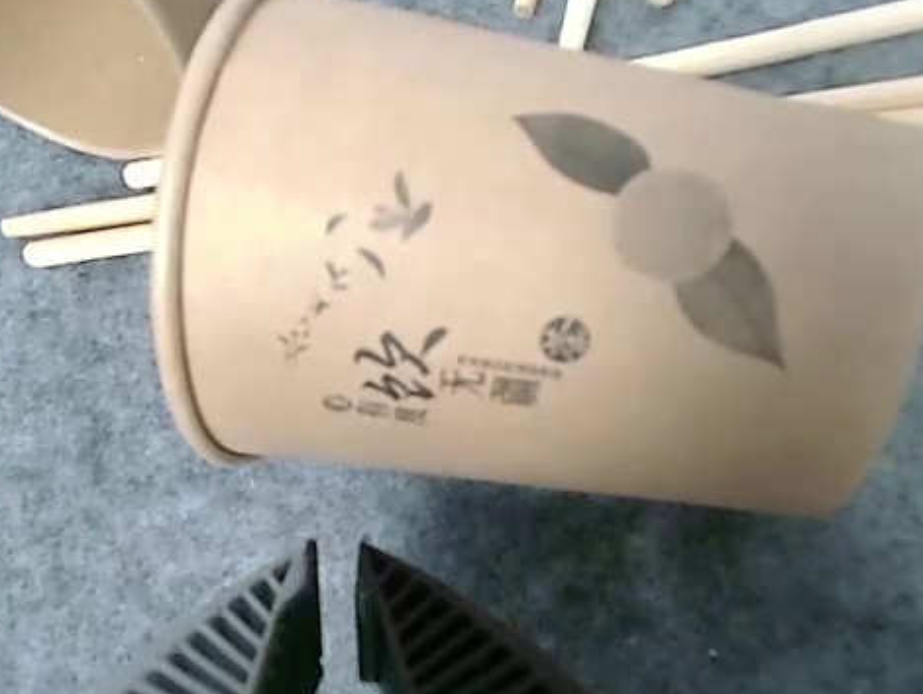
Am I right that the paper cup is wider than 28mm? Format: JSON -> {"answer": true}
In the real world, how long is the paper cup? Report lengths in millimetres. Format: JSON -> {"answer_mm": 80}
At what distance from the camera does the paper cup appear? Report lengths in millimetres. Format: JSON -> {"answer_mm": 91}
